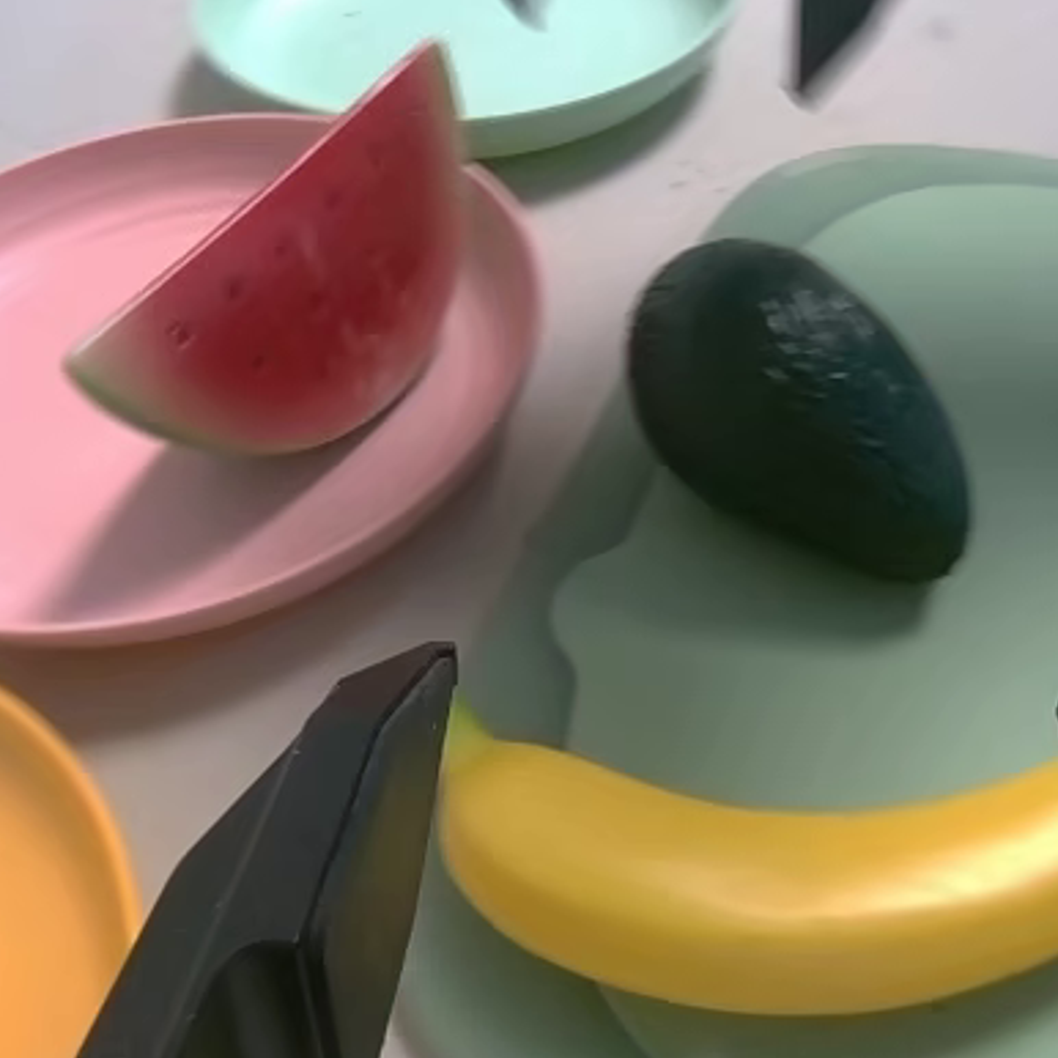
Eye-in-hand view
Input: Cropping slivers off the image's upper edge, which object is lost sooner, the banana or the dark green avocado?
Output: the dark green avocado
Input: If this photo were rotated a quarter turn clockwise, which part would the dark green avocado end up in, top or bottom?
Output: bottom
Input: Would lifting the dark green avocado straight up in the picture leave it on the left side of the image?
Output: no
